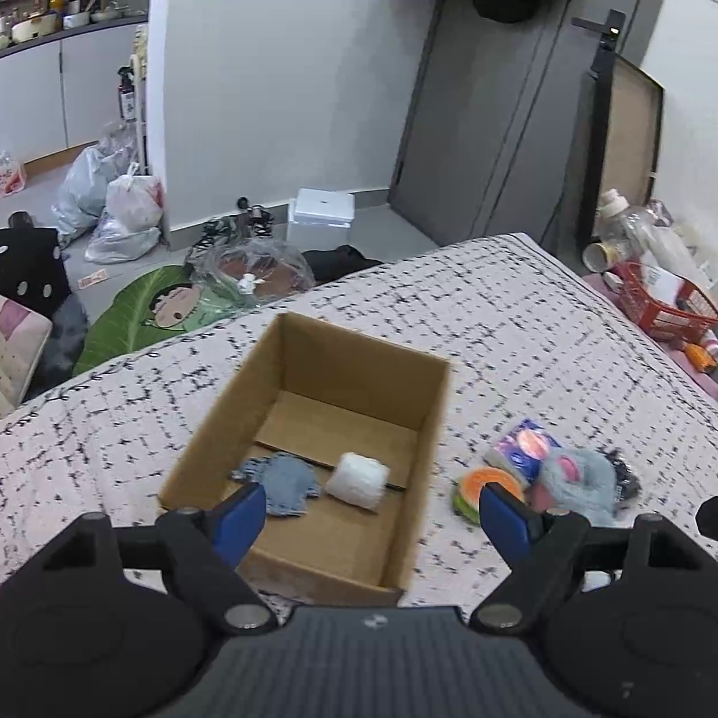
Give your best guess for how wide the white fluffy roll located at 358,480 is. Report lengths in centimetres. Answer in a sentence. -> The span of the white fluffy roll located at 358,480 from edge to edge is 4.3 centimetres.
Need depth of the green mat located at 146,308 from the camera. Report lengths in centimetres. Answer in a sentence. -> In camera coordinates, the green mat located at 146,308 has a depth of 106.1 centimetres.
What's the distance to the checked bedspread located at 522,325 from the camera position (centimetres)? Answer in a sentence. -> Along the camera's viewing axis, the checked bedspread located at 522,325 is 53.9 centimetres out.
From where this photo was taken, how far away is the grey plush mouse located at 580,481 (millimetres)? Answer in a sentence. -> Seen from the camera, the grey plush mouse located at 580,481 lies at a depth of 335 millimetres.
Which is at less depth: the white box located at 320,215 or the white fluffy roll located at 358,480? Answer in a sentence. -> Of the white box located at 320,215 and the white fluffy roll located at 358,480, the lower depth value goes to the white fluffy roll.
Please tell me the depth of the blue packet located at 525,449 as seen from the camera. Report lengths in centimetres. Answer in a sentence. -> From the viewpoint of this photo, the blue packet located at 525,449 is 38.9 centimetres away.
